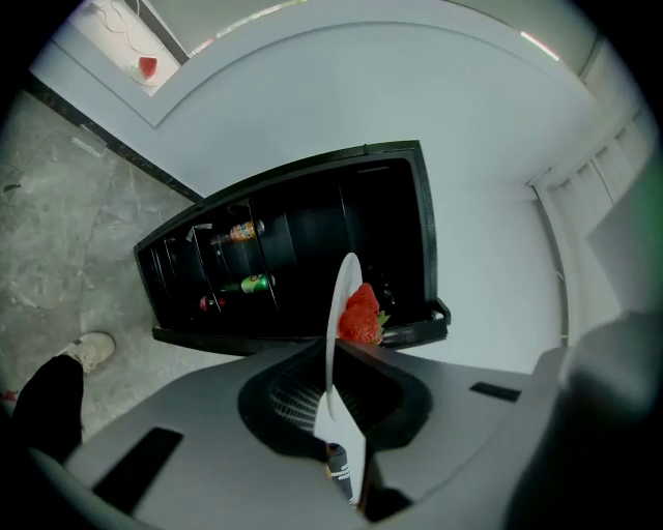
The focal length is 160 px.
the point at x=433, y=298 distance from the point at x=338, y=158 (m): 0.346
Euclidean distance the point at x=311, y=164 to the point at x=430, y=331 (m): 0.409
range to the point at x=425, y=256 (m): 0.288
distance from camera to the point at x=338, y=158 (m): 0.260
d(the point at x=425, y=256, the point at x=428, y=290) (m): 0.075
